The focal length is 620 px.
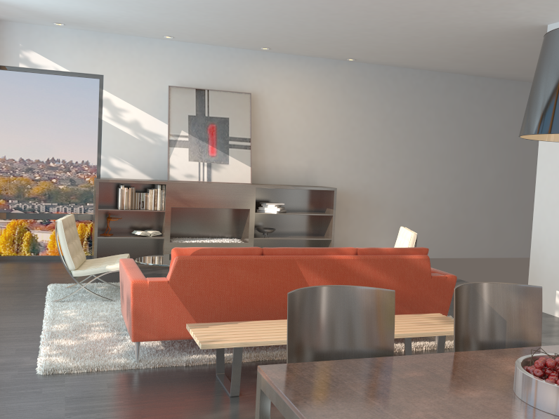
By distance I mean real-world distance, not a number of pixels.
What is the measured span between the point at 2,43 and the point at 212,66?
2.78 m

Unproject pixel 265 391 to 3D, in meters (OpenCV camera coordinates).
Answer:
(-0.05, 0.65, 2.24)

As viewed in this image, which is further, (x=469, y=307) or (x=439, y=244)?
(x=439, y=244)

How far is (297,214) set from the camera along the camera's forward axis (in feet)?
29.5

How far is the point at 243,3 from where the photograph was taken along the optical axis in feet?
21.7

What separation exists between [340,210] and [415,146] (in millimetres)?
1695

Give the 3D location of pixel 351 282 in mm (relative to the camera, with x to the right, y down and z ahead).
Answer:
(551, 559, 4752)

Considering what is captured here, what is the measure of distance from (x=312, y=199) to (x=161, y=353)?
5336 mm

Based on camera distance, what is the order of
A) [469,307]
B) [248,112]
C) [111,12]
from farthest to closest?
[248,112], [111,12], [469,307]

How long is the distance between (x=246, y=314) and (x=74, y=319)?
1802 millimetres

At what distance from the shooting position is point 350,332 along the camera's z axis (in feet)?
8.58

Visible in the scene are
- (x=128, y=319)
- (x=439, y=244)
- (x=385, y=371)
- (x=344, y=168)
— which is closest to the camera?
(x=385, y=371)

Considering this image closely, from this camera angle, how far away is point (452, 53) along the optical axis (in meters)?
8.69

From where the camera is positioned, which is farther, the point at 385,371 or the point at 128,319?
the point at 128,319

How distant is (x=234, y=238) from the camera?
874 cm

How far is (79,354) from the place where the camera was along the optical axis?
14.8ft

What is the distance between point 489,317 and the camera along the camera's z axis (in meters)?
2.86

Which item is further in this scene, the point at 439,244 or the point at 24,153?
the point at 439,244

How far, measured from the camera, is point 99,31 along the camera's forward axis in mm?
8513

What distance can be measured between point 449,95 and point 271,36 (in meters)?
3.72

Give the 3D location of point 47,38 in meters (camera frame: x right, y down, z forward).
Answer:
(-3.09, -2.28, 8.38)

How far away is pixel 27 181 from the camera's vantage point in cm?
852

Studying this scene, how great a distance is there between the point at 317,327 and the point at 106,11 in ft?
19.5
